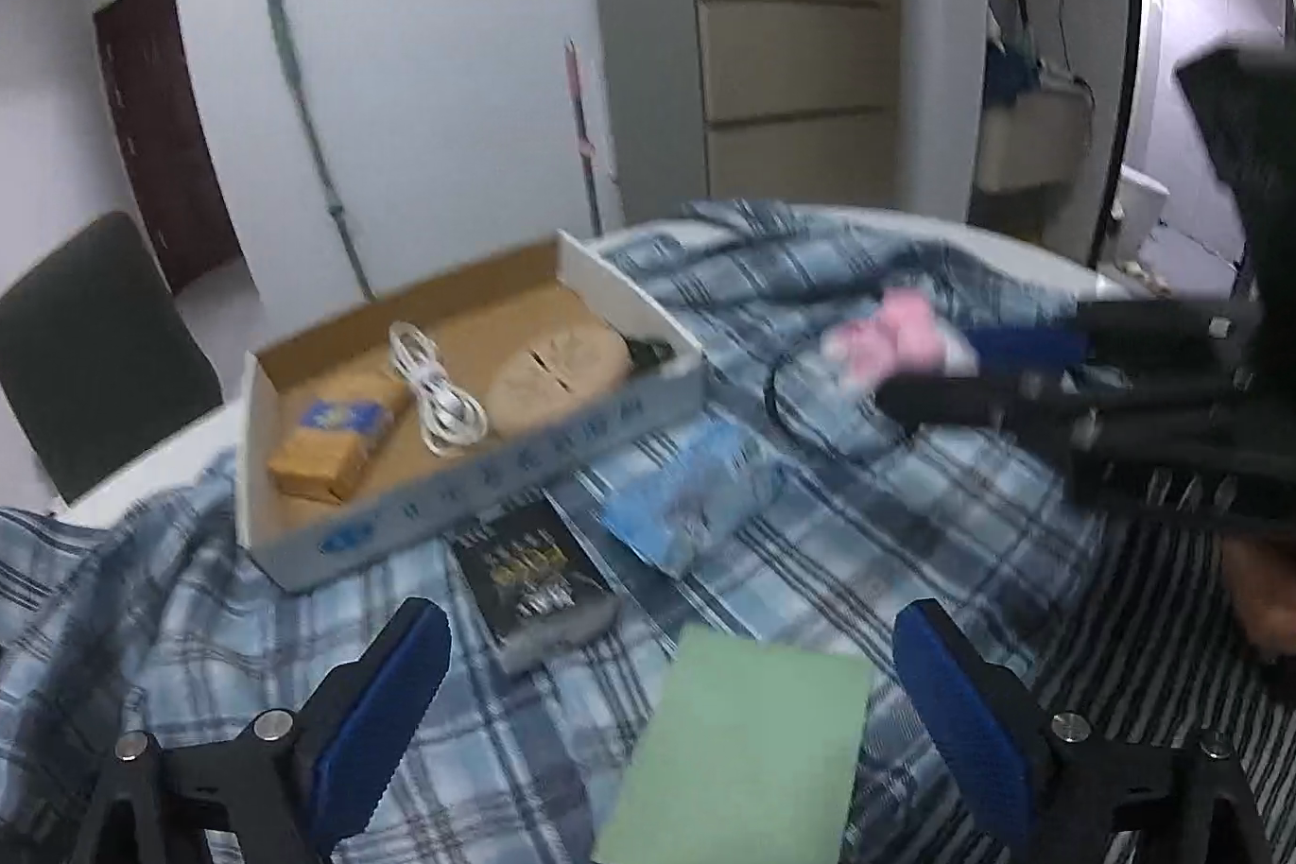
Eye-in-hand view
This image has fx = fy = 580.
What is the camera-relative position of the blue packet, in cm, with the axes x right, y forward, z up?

[0.1, 22.3, -2.8]

